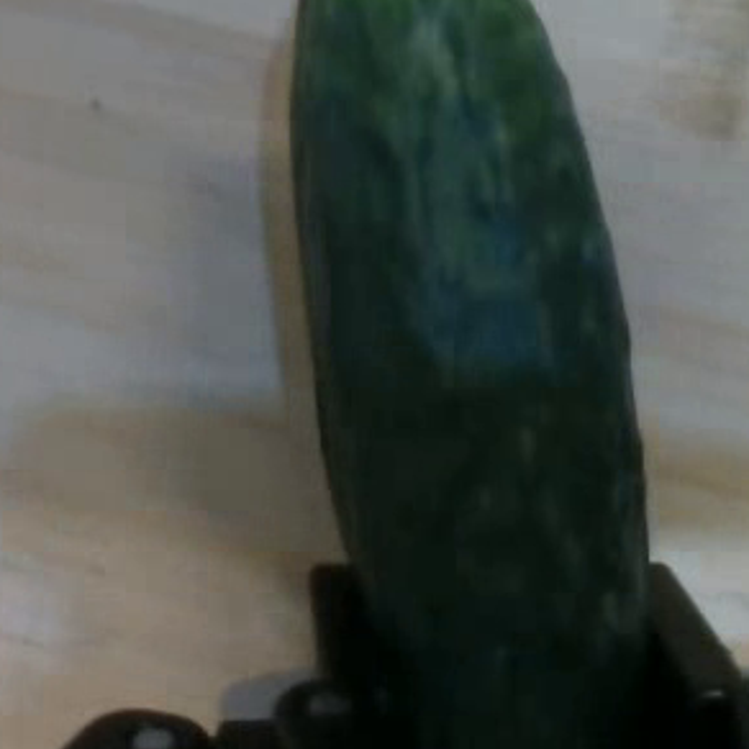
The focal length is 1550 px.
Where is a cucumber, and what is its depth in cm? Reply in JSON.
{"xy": [468, 321], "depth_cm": 15.4}
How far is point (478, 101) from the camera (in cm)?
15.4
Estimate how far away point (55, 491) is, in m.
0.239
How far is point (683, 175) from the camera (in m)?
0.231
